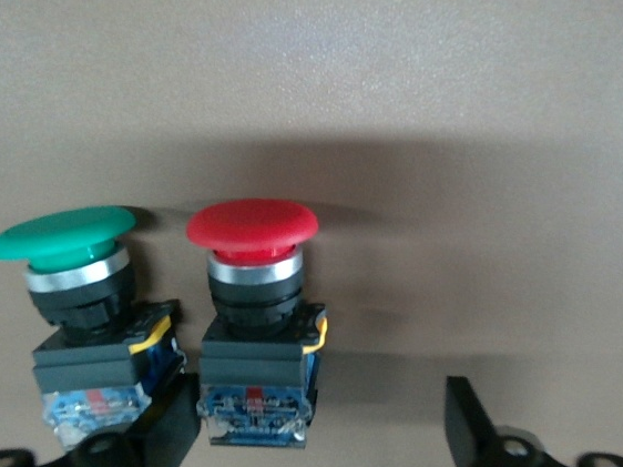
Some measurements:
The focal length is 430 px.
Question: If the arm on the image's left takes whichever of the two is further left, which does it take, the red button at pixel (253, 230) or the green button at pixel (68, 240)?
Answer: the green button

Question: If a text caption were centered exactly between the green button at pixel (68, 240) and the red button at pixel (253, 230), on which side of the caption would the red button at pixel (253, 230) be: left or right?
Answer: right

